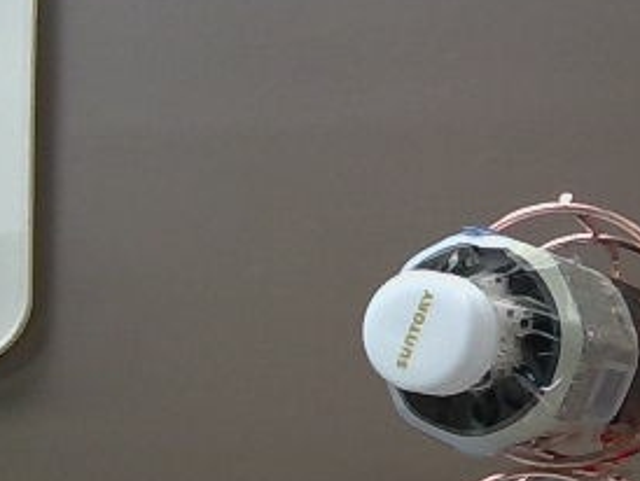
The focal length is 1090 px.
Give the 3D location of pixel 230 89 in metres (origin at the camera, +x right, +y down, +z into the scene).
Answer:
(-0.050, -0.085, 0.631)

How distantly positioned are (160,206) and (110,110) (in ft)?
0.211

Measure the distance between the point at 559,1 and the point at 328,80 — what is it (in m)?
0.140

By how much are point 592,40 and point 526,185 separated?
0.305 ft

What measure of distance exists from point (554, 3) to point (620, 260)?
0.509 ft

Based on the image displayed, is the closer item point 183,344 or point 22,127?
point 183,344

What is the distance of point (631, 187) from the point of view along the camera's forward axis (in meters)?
0.582

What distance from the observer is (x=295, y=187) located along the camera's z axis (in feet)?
2.004

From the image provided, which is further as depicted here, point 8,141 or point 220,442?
point 8,141

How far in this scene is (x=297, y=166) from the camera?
0.614 metres

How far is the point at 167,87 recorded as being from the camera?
2.089 ft

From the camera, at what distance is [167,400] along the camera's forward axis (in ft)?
1.948

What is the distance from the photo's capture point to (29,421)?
1.977ft

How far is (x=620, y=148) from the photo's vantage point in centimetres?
58.8

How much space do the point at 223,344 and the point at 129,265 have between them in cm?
6.9

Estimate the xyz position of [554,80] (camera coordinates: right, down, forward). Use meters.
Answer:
(0.131, -0.090, 0.602)

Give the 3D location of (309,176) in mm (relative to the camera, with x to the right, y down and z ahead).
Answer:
(-5, -36, 611)

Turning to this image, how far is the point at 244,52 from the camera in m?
0.635

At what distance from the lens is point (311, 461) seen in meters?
0.574

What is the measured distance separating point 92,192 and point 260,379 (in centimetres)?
14.3
